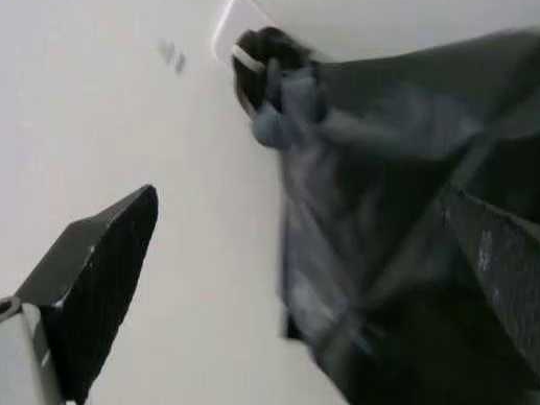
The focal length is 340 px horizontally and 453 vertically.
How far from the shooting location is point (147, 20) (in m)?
0.312

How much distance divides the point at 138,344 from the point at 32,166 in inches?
8.29

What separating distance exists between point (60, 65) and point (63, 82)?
0.045 ft

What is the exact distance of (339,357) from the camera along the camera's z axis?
29.7 cm

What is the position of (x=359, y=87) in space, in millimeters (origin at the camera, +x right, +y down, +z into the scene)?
(61, -58, 228)

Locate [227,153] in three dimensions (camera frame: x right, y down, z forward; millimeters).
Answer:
(-43, -36, 336)

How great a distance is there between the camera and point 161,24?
0.310 meters

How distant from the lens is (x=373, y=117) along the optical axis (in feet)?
0.729

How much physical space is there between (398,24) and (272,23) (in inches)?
4.06

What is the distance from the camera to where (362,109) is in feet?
0.739

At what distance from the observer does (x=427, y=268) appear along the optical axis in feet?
0.744

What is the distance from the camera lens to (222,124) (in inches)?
12.91

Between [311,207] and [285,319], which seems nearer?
[311,207]

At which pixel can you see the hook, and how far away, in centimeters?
[240,27], 29.5 centimeters

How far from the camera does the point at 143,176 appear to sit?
365 mm

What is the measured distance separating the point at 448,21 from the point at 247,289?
10.66 inches

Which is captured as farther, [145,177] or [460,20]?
[145,177]
